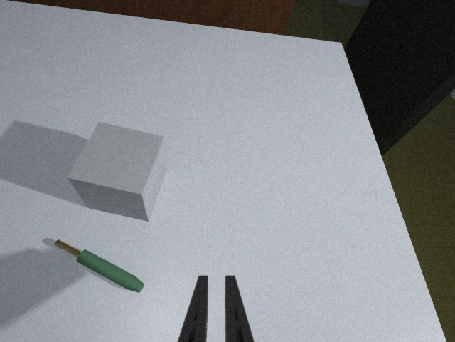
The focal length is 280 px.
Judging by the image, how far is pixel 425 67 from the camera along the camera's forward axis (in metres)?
0.996

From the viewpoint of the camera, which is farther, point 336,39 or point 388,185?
point 336,39

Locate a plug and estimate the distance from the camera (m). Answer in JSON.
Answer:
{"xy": [103, 267], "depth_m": 0.163}

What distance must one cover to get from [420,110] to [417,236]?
586 mm

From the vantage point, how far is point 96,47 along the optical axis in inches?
10.52

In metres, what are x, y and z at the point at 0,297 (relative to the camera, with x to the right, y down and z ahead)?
(-0.124, 0.069, 0.155)

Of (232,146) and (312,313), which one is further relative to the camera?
(232,146)

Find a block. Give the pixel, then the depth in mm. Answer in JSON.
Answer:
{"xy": [120, 171], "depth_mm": 159}

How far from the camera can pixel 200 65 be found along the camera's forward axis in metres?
0.275

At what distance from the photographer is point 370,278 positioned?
0.190m

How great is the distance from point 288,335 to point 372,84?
1.379 metres

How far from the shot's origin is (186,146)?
0.224 m

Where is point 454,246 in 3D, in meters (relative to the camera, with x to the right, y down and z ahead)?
(1.014, 0.336, 1.269)

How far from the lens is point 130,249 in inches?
7.00

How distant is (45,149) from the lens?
0.672ft

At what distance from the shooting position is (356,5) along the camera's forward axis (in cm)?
225.6

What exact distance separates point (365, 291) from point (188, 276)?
0.115 meters

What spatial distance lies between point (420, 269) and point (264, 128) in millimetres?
155

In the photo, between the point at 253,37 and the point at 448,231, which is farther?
the point at 448,231
